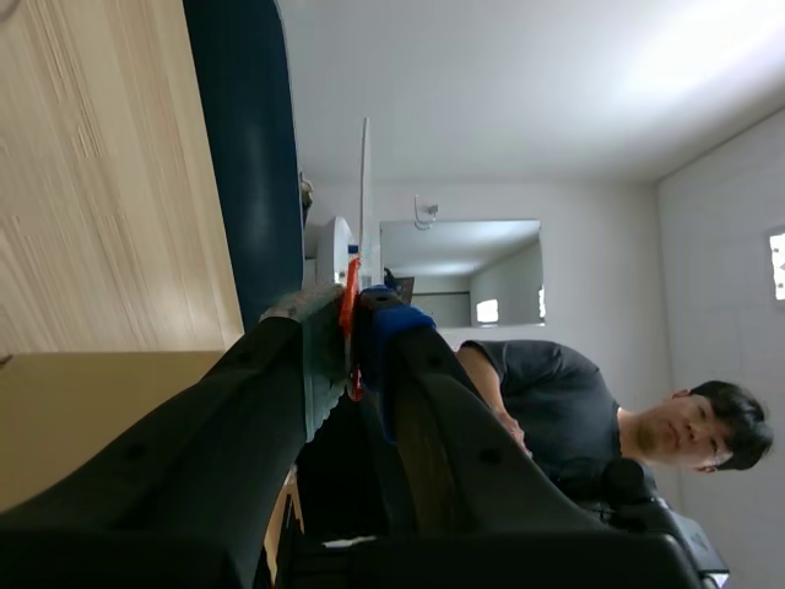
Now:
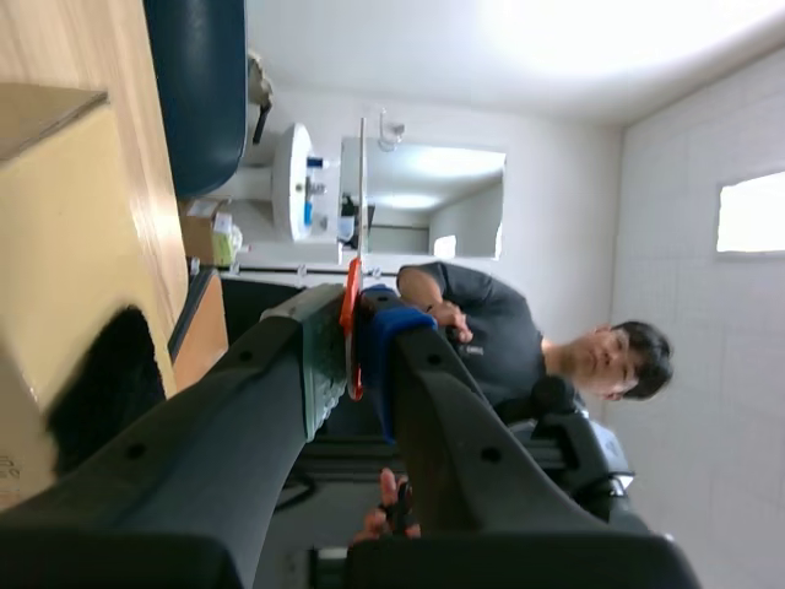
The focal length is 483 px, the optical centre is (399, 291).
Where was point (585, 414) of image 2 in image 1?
[663, 503]
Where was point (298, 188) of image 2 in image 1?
[342, 275]
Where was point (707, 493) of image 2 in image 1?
out of view
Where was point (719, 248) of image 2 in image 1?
[778, 296]
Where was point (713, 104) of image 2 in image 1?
[744, 154]
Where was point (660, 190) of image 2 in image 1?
[703, 241]
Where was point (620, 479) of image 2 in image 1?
[713, 577]
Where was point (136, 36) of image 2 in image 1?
[214, 216]
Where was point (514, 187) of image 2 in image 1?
[552, 249]
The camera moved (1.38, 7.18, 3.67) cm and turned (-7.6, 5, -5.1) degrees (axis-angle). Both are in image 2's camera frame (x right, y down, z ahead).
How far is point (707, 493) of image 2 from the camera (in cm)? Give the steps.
In image 1: out of view, so can't triangulate
Depth ≈ 212.2 cm
